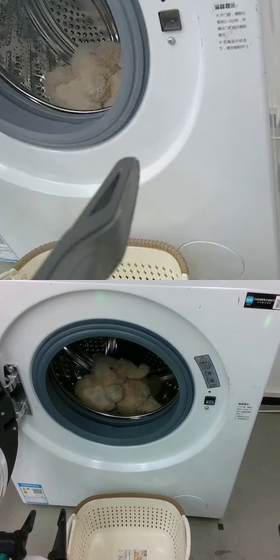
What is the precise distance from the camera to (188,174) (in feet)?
1.530

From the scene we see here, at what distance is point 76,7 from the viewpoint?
2.351 feet

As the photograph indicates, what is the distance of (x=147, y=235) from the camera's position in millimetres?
573

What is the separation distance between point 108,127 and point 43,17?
33.9 centimetres

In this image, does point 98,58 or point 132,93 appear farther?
point 98,58

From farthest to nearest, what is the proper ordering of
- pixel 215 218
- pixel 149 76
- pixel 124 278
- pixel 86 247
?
pixel 124 278 → pixel 215 218 → pixel 149 76 → pixel 86 247

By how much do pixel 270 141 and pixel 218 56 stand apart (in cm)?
11.9

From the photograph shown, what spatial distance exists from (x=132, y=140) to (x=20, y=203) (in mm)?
266

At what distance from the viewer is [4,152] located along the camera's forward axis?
1.987ft

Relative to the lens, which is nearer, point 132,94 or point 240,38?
point 240,38

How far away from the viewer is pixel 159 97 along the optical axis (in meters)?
0.438

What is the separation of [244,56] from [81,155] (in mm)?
298

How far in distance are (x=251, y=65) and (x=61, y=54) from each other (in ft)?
1.599

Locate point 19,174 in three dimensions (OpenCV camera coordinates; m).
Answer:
(-0.196, 0.057, 0.617)

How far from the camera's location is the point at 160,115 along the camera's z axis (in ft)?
1.484

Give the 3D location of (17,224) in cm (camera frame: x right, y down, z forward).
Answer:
(-22.3, 15.6, 68.6)

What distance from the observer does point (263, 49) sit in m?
0.340

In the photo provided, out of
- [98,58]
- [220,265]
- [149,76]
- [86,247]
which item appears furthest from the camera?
[98,58]

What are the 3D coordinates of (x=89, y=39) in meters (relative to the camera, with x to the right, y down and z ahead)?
(-0.103, -0.209, 0.758)

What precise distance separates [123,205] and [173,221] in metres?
0.454

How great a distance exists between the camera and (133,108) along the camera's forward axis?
0.461 metres

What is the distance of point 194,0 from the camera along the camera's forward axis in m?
0.336
